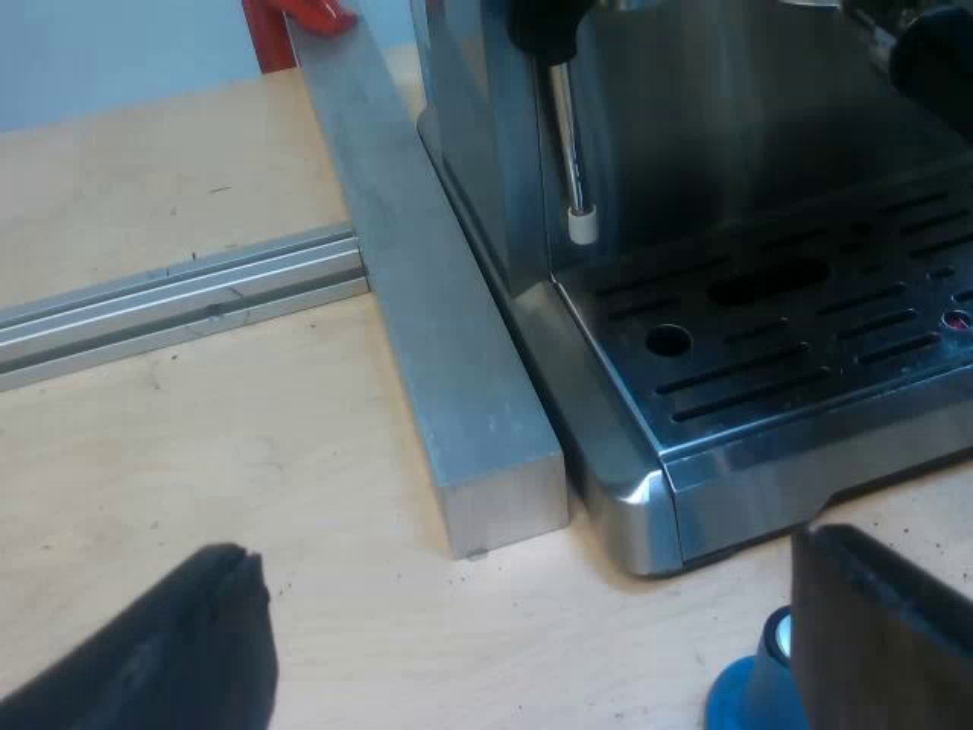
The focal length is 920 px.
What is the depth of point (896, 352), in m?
0.370
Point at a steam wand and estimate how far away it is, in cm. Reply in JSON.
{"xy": [569, 152], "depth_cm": 38.1}
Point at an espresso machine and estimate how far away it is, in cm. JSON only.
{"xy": [732, 137], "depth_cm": 40.6}
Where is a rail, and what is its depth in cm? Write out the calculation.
Location: (167, 303)
Opposite edges: (167, 270), (185, 340)
Span in pixels = √((185 - 167)² + (340 - 270)²) = 72 px
True span ≈ 4.0 cm
Depth = focal length × true span / span in pixels = 920 × 4.0 / 72 = 51.1 cm
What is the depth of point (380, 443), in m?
0.438
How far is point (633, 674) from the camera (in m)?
0.346
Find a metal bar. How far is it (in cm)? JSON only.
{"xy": [441, 350], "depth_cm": 40.3}
